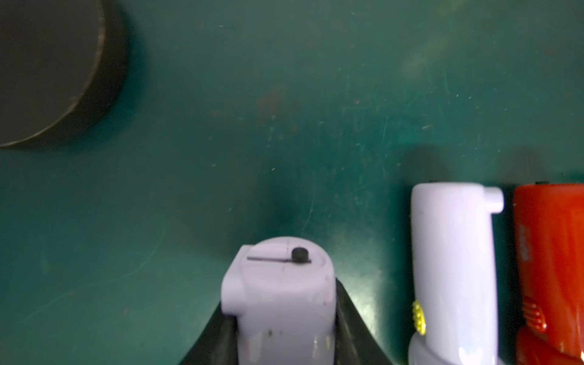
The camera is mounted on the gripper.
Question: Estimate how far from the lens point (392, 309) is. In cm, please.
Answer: Somewhere near 13.6 cm.

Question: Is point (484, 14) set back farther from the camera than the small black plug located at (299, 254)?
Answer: Yes.

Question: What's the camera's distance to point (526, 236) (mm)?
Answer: Roughly 126 mm.

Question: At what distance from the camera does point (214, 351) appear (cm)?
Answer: Somewhere near 6.1 cm.

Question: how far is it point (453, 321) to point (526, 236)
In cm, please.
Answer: Straight line: 7.3 cm.

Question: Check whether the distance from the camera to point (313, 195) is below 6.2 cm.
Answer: No.

